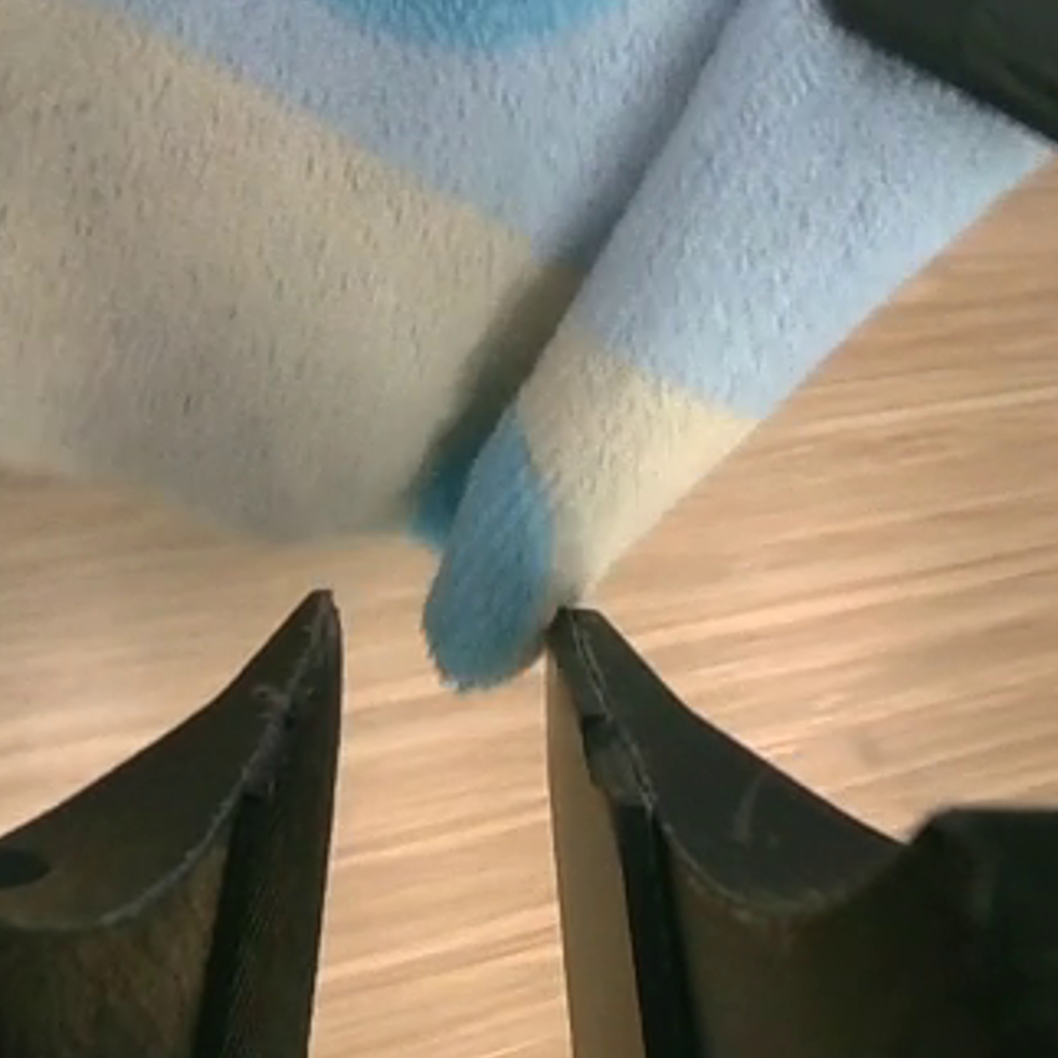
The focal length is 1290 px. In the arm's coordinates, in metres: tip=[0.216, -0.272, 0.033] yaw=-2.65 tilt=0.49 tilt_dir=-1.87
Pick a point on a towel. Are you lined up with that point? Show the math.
Towel: at (299, 109)
Where the gripper would land: (423, 589)
Gap right in the picture ≈ -0.009 m
Gap up in the picture ≈ 0.057 m
Picture right, in the arm's axes = (cos(yaw), sin(yaw)) = (cos(-2.65), sin(-2.65)) = (-0.882, -0.472)
Picture up, in the arm's axes = (-sin(yaw), cos(yaw)) = (0.472, -0.882)
Move = gap right · picture right + gap up · picture up = -0.009 · (-0.882, -0.472) + 0.057 · (0.472, -0.882) = (0.035, -0.046) m
New position = tip + move = (0.216, -0.272) + (0.035, -0.046) = (0.251, -0.318) m
Distance to move = √(0.035² + (-0.046)²) = 0.058 m
Lined up (within 0.02 m)? 0.058 ≥ 0.02, so no
